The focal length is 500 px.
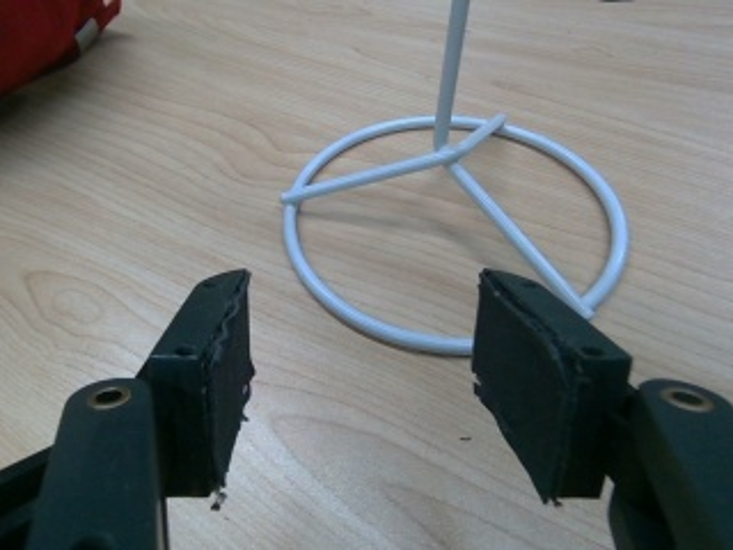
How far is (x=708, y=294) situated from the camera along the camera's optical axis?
0.185 meters

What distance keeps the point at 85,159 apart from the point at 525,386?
247mm

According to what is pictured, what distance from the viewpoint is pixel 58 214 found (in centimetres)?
21.7

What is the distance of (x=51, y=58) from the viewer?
276mm

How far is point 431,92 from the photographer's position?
27.7 centimetres

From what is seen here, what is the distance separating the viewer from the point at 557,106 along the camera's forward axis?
265 millimetres

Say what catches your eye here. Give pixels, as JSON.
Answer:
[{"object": "white wire display stand", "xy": [459, 230]}]

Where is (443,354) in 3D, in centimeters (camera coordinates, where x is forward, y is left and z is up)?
(16.9, -2.5, -2.6)

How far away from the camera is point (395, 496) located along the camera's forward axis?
140mm

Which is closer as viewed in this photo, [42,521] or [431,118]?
[42,521]

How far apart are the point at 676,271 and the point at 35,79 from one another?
0.366 metres

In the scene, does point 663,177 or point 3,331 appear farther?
point 663,177

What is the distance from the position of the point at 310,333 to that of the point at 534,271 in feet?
0.286

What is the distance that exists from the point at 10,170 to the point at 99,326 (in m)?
0.128

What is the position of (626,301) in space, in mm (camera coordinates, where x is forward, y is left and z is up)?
(183, -91, -9)

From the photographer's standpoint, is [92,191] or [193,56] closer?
[92,191]

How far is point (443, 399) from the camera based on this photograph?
0.159 meters

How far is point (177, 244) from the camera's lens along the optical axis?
20.4cm
